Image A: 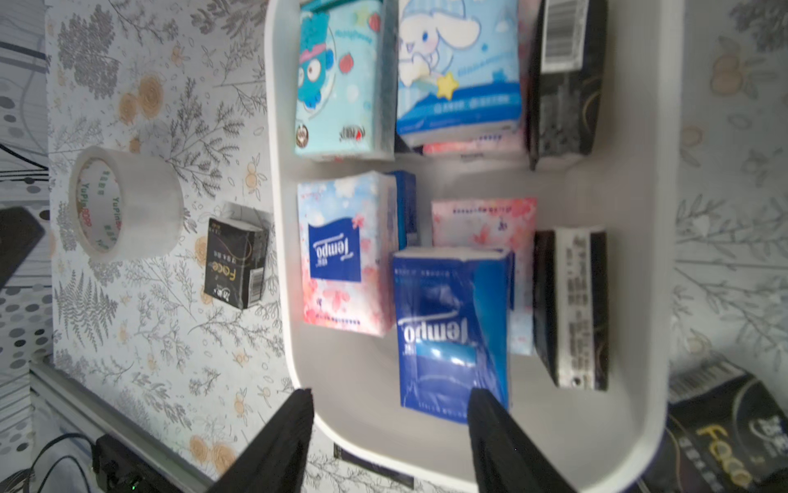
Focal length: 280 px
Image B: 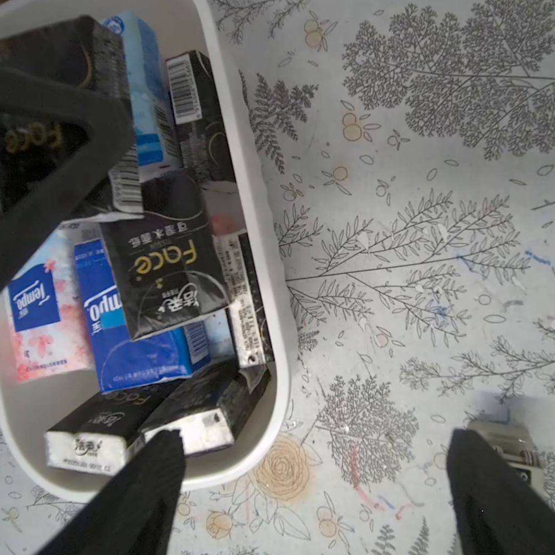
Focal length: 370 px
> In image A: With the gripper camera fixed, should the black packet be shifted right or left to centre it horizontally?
Right.
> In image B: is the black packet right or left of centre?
Left.
